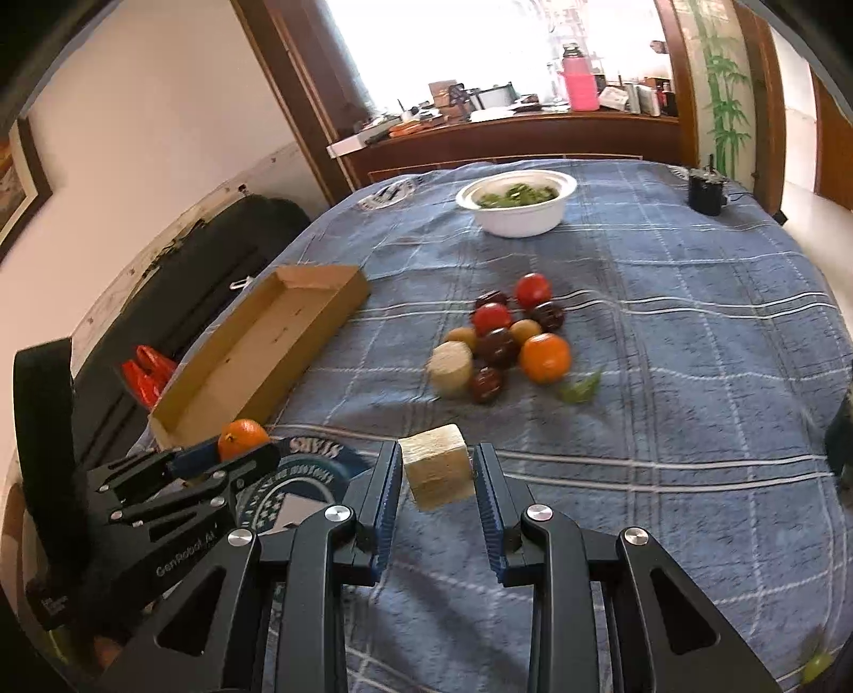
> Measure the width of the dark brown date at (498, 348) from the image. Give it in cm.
2.8 cm.
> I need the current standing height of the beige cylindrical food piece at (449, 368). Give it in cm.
2.8 cm.
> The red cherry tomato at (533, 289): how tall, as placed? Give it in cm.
2.7 cm.
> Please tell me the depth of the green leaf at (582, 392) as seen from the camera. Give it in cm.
20.8 cm.
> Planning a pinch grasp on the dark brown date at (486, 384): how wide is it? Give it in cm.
2.4 cm.
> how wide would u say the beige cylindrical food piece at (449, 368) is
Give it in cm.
3.2 cm.
